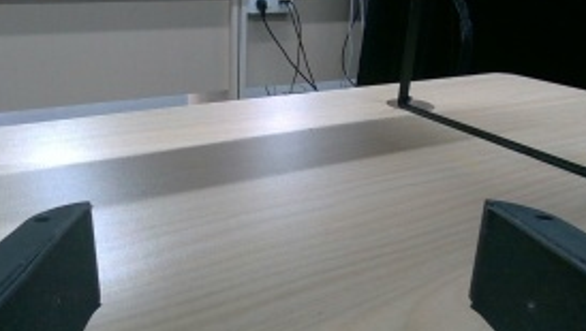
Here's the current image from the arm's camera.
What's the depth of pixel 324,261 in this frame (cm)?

Pixel 324,261 lies at roughly 19.3 cm from the camera.

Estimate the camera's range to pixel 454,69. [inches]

Along the camera's viewing axis, pixel 454,69 is 54.1 in out.

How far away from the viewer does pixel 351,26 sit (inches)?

Pixel 351,26 sits 69.8 in from the camera.

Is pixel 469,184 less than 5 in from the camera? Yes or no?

no

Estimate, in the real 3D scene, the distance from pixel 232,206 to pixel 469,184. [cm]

A string stretched from pixel 232,206 to pixel 469,184 would measure 13.9 cm.

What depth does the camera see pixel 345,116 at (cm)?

The distance from the camera to pixel 345,116 is 39.1 cm.

